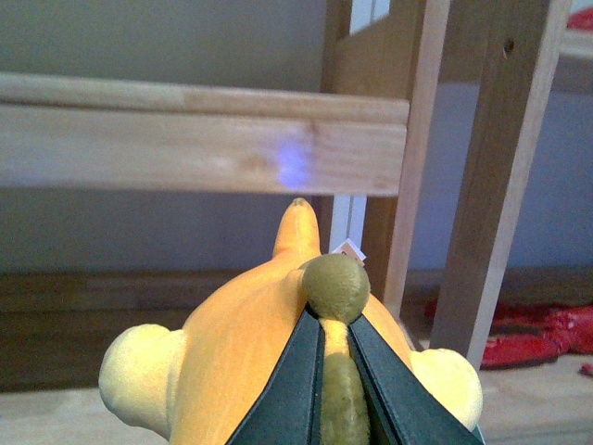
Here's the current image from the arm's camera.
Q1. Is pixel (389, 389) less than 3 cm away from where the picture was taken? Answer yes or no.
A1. No

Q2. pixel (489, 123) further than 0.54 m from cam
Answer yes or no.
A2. No

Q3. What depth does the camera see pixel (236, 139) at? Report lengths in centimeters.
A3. 26.2

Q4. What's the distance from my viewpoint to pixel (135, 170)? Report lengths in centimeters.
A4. 25.8

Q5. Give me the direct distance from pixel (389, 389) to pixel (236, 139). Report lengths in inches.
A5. 8.8

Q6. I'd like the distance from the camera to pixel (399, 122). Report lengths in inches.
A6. 10.9

